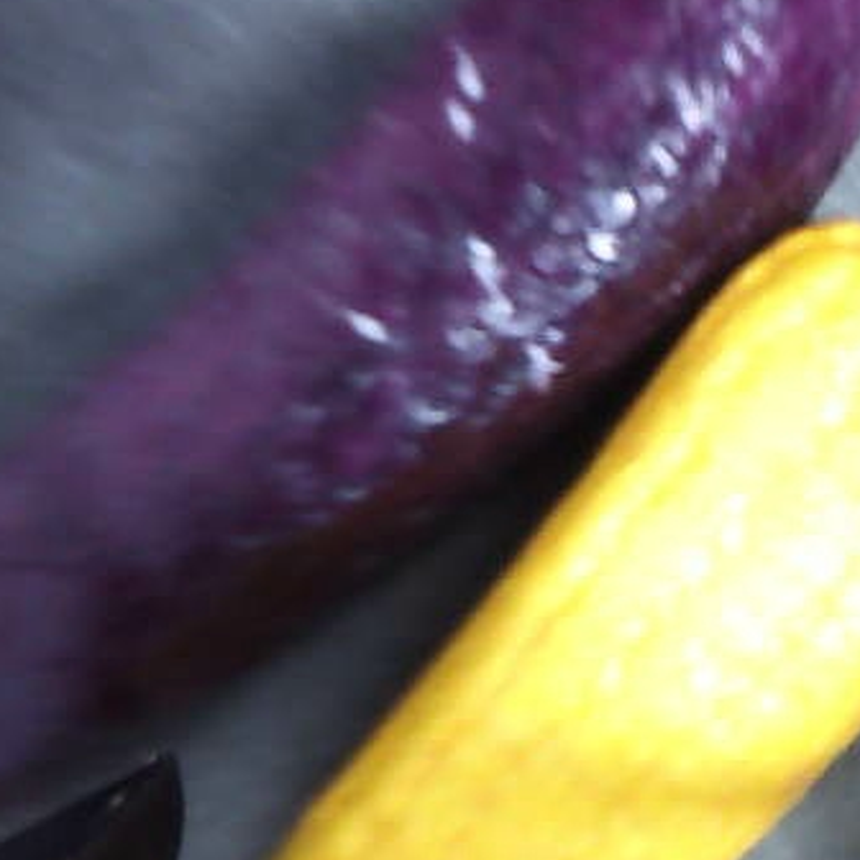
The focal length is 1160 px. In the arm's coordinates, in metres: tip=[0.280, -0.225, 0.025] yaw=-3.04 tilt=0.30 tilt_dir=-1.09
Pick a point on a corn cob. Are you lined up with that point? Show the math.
Corn cob: pixel (661, 738)
Going straight down, the gripper lands at: (576, 791)
Gap right in the image ≈ 0.011 m
Gap up in the image ≈ 0.011 m
Image right, in the arm's axes = (cos(yaw), sin(yaw)) = (cos(-3.04), sin(-3.04)) = (-0.995, -0.101)
Image up, in the arm's axes = (-sin(yaw), cos(yaw)) = (0.101, -0.995)
Move = gap right × image right + gap up × image up = 0.011 × (-0.995, -0.101) + 0.011 × (0.101, -0.995) = (-0.010, -0.012) m
New position = tip + move = (0.280, -0.225) + (-0.010, -0.012) = (0.270, -0.237) m
Length of the move = √((-0.010)² + (-0.012)²) = 0.016 m
Lined up (within 0.02 m)? 0.016 < 0.02, so yes
